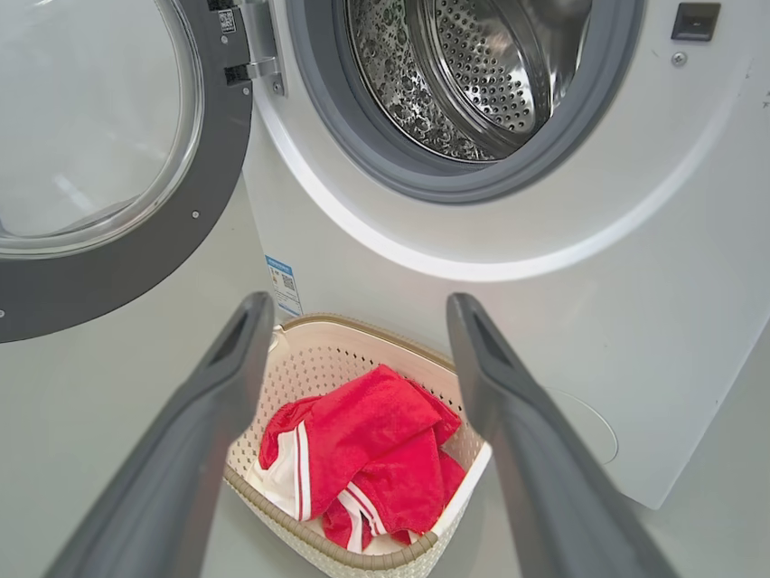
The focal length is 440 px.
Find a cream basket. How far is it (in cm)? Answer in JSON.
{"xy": [328, 348], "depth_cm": 57.1}
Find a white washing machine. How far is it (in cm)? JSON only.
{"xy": [545, 119], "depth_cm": 35.9}
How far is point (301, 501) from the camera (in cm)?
45.2
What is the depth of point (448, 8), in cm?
37.7
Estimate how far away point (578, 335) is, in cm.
39.6
